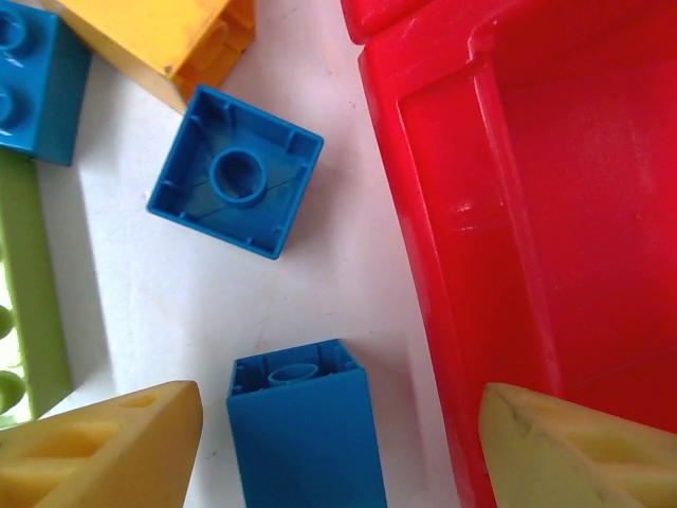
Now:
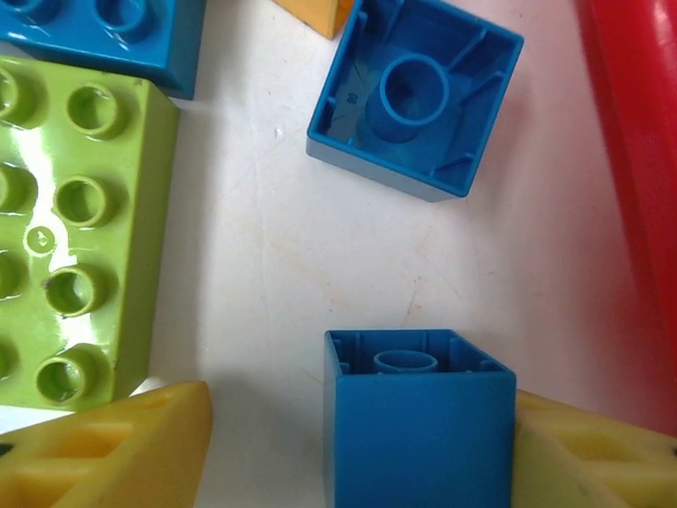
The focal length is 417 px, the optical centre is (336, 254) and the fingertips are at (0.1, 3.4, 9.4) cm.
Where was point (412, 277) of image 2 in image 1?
[260, 317]
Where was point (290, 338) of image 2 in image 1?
[154, 368]
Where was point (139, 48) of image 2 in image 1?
[10, 133]
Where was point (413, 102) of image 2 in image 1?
[250, 178]
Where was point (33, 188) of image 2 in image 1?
out of view
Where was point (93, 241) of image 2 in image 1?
out of view
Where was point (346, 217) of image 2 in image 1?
[204, 267]
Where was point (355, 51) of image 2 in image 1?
[201, 139]
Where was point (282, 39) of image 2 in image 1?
[151, 118]
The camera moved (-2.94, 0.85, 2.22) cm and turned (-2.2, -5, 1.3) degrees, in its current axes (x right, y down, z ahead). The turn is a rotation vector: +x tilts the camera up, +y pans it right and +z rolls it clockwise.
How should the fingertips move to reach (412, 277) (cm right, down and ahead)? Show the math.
Match in image 1: (260, 317)
Lens distortion: small
With the camera's turn undone = (260, 317) rotated by (2.2, 5, -1.3) degrees = (299, 301)
Disparity in x = 299 - 412 = -113 px
Pixels from centre = 299 - 336 = -37 px
Depth = (focal length * move right - pixels from centre * move ahead) / disparity = (417 * (-2.94) - (-37) * 2.22) / (-113) = (-1225.98 - (-82.14)) / (-113) = -1143.84 / (-113) = 10.1 cm
Right of the camera = (x - centre x) * depth / focal length = (412 - 336) * 10.1 / 417 = 1.8 cm
Down from the camera = (y - centre y) * depth / focal length = (277 - 254) * 10.1 / 417 = 0.6 cm
From the fingertips = (right, down, depth) - fingertips = (1.8, 0.6, 10.1) - (0.1, 3.4, 9.4) = (1.7, -2.8, 0.7) cm
Would the fingertips close on that exact spot? no
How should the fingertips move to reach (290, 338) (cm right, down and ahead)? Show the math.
Match in image 1: (154, 368)
Lens distortion: small
With the camera's turn undone = (154, 368) rotated by (2.2, 5, -1.3) degrees = (200, 351)
Disparity in x = 200 - 290 = -90 px
Pixels from centre = 200 - 336 = -136 px
Depth = (focal length * move right - pixels from centre * move ahead) / disparity = (417 * (-2.94) - (-136) * 2.22) / (-90) = (-1225.98 - (-301.92)) / (-90) = -924.06 / (-90) = 10.3 cm
Right of the camera = (x - centre x) * depth / focal length = (290 - 336) * 10.3 / 417 = -1.1 cm
Down from the camera = (y - centre y) * depth / focal length = (338 - 254) * 10.3 / 417 = 2.1 cm
From the fingertips = (right, down, depth) - fingertips = (-1.1, 2.1, 10.3) - (0.1, 3.4, 9.4) = (-1.2, -1.3, 0.9) cm
Would the fingertips close on that exact spot? maybe
